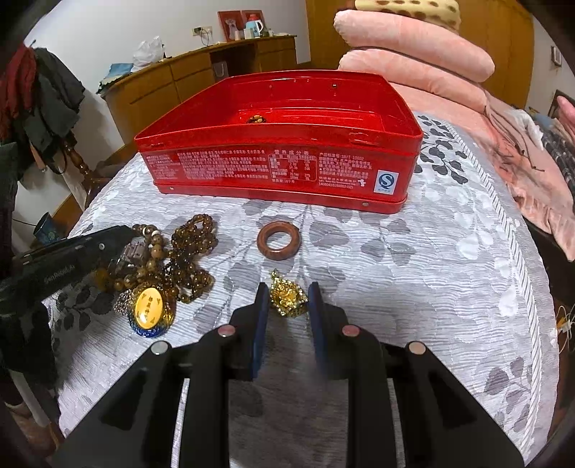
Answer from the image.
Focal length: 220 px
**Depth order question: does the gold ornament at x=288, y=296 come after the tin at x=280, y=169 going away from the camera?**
no

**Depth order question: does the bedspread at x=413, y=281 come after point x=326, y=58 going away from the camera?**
no

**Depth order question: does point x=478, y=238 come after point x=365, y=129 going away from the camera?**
yes

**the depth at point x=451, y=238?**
around 0.138 metres

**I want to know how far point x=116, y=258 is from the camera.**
around 0.141 metres

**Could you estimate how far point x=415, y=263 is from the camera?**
around 0.130 metres

